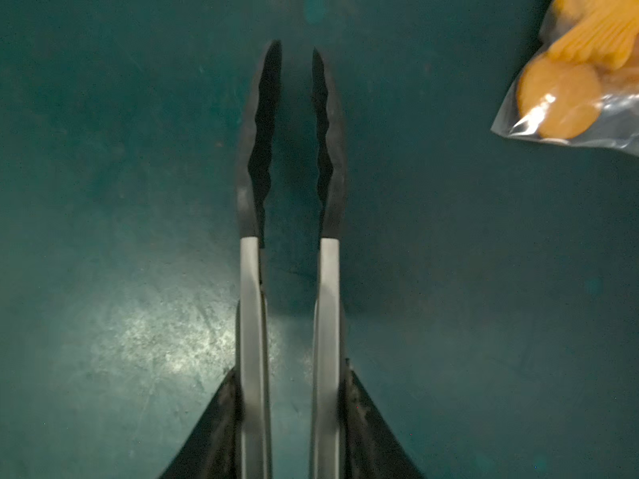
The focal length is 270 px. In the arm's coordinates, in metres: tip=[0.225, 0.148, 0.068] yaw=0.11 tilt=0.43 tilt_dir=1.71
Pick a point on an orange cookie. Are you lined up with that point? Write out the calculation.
Orange cookie: pixel (558, 87)
Going straight down, the gripper lands at: (289, 328)
Error right in the picture ≈ 0.136 m
Error up in the picture ≈ 0.121 m
Picture right, in the arm's axes = (cos(yaw), sin(yaw)) = (cos(0.11), sin(0.11)) = (0.994, 0.110)
Picture up, in the arm's axes = (-sin(yaw), cos(yaw)) = (-0.110, 0.994)
Move = error right × picture right + error up × picture up = 0.136 × (0.994, 0.110) + 0.121 × (-0.110, 0.994) = (0.122, 0.135) m
New position = tip + move = (0.225, 0.148) + (0.122, 0.135) = (0.347, 0.283) m
Length of the move = √(0.122² + 0.135²) = 0.182 m
Lined up (within 0.02 m)? 0.182 ≥ 0.02, so no
